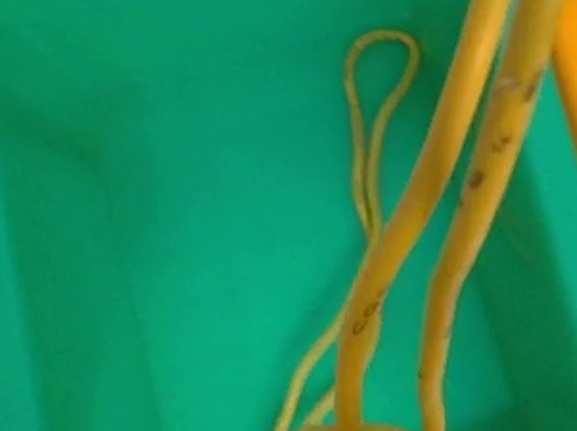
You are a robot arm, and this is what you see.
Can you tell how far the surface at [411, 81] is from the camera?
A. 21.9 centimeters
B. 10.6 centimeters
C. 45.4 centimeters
A
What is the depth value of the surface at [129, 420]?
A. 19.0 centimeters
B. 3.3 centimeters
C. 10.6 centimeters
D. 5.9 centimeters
A
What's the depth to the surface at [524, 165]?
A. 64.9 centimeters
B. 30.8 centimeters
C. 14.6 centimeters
C
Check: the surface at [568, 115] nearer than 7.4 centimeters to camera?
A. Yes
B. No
B
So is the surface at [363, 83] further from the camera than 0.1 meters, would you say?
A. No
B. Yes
B
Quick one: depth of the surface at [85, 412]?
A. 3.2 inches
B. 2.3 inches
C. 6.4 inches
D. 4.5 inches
C
